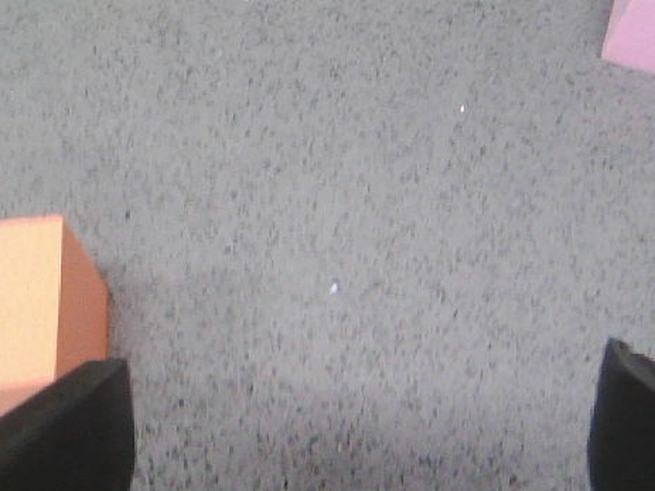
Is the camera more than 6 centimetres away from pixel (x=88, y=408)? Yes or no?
yes

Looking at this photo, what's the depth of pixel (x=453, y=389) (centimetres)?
28.1 centimetres

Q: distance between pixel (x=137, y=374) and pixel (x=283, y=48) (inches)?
7.3 inches

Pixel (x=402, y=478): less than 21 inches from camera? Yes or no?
yes

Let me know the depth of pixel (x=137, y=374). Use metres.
0.283 metres

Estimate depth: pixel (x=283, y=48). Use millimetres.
368 millimetres

